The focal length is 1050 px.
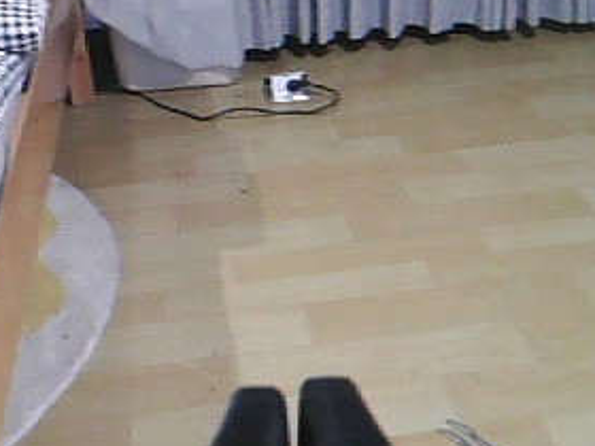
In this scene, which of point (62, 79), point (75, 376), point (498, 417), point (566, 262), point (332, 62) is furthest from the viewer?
point (332, 62)

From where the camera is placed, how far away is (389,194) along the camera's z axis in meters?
2.241

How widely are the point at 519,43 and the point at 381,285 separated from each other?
1358 mm

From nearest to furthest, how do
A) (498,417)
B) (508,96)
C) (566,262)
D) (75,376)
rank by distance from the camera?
(498,417)
(75,376)
(566,262)
(508,96)

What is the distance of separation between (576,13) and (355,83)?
0.731 metres

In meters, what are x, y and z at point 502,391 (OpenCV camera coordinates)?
(0.316, 0.261, 1.644)

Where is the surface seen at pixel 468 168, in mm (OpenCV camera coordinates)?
(379, -120, 2339)

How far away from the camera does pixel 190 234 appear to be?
6.981 ft

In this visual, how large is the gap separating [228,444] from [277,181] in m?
2.222

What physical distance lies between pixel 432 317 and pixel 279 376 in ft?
0.990

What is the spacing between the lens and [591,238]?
6.698ft

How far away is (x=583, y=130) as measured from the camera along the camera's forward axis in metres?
2.487

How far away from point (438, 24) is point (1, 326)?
2.024 meters

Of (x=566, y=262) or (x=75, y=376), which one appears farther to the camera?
(x=566, y=262)

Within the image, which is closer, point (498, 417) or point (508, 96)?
point (498, 417)

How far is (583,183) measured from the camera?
2.248 meters

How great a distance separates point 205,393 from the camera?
5.479 ft

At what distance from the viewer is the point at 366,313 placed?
1.851 m

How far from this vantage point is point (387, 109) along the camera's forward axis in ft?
8.700

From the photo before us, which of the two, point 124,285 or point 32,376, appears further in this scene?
point 124,285

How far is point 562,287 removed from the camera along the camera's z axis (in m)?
1.891

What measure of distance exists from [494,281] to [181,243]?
0.617m

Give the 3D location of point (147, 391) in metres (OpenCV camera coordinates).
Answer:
(-0.237, 0.268, 1.682)
